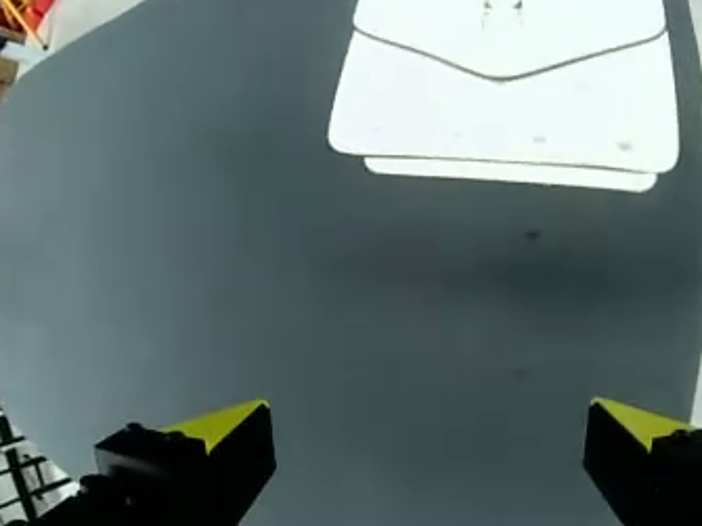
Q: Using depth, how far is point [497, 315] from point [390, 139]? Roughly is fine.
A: 5 inches.
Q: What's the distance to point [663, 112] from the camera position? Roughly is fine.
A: 7 inches.
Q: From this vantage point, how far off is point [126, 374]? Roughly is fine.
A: 18 inches.
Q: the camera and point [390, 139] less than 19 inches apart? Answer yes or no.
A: Yes.
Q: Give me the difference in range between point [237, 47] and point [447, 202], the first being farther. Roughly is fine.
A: 3 inches.
